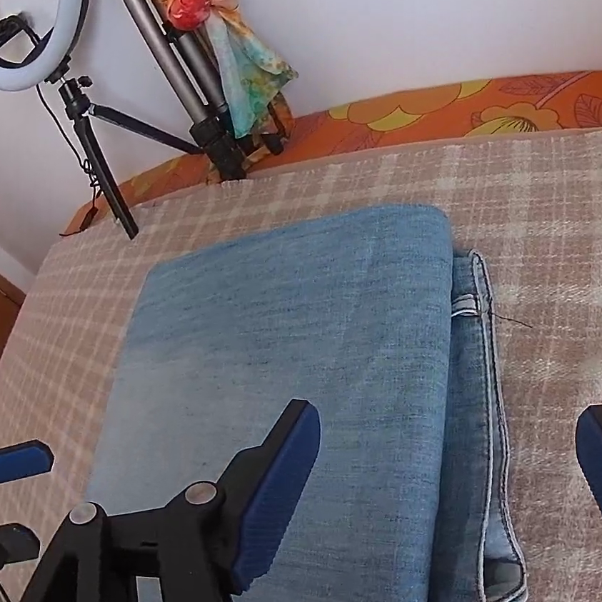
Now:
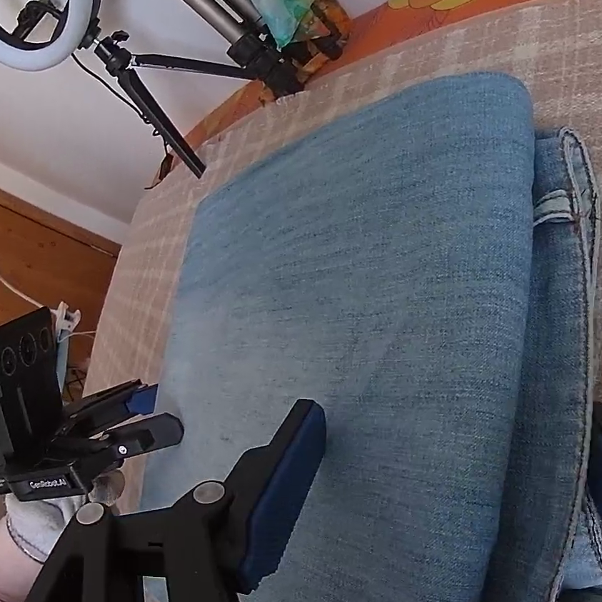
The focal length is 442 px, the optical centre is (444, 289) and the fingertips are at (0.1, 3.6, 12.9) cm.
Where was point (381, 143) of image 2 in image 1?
[344, 248]
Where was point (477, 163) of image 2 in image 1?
[417, 272]
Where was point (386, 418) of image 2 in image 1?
[354, 435]
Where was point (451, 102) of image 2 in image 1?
[399, 225]
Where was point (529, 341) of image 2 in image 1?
[448, 389]
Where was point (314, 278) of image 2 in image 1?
[288, 342]
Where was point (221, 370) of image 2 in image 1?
[191, 409]
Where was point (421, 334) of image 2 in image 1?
[380, 380]
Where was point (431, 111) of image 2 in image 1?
[384, 230]
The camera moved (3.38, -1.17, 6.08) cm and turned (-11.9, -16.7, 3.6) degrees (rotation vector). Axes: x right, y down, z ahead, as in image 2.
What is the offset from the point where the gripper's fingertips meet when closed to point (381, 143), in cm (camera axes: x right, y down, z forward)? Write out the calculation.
Match in image 1: (344, 248)
Lens distortion: small
Corrected for the turn = (344, 248) rotated by (11.9, 16.7, -3.6) degrees = (468, 156)
Parallax in x = 468 - 381 = 87 px
Pixels from centre = 468 - 444 = 24 px
Depth = (focal length · move right - pixels from centre · move ahead) / parallax = (442 · 3.38 - 24 · 6.08) / 87 = (1493.96 - 145.92) / 87 = 1348.04 / 87 = 15.5 cm
Right of the camera ≈ -2.3 cm
Down from the camera ≈ -5.3 cm
From the fingertips = (right, down, depth) - fingertips = (-2.3, -5.3, 15.5) - (0.1, 3.6, 12.9) = (-2.4, -8.9, 2.6) cm
Is that point where the fingertips would close? no
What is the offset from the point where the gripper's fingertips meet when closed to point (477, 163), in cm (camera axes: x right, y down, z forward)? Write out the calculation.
Match in image 1: (417, 272)
Lens distortion: small
Corrected for the turn = (417, 272) rotated by (11.9, 16.7, -3.6) degrees = (545, 173)
Parallax in x = 545 - 477 = 68 px
Pixels from centre = 545 - 444 = 101 px
Depth = (focal length · move right - pixels from centre · move ahead) / parallax = (442 · 3.38 - 101 · 6.08) / 68 = (1493.96 - 614.08) / 68 = 879.88 / 68 = 12.9 cm
Right of the camera = (x - centre x) · depth / focal length = (477 - 444) · 12.9 / 442 = 1.0 cm
Down from the camera = (y - centre y) · depth / focal length = (163 - 289) · 12.9 / 442 = -3.7 cm
From the fingertips = (right, down, depth) - fingertips = (1.0, -3.7, 12.9) - (0.1, 3.6, 12.9) = (0.9, -7.3, 0.0) cm
Is that point where the fingertips would close? no
